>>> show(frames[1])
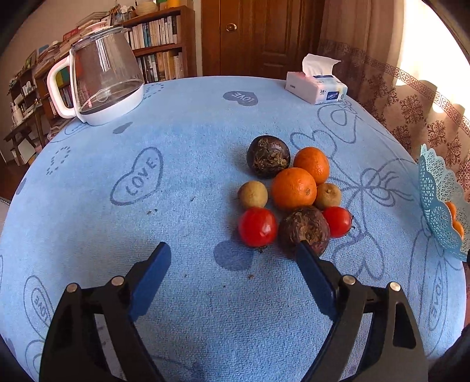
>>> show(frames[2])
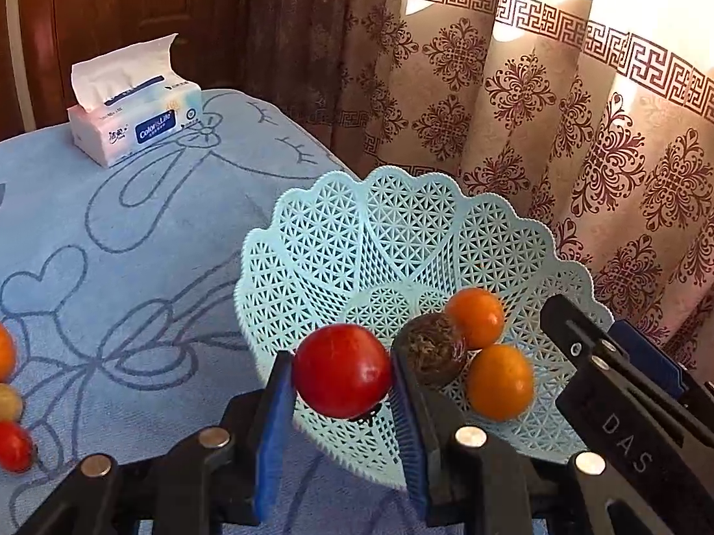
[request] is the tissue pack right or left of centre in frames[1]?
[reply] right
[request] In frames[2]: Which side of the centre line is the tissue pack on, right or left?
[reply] left
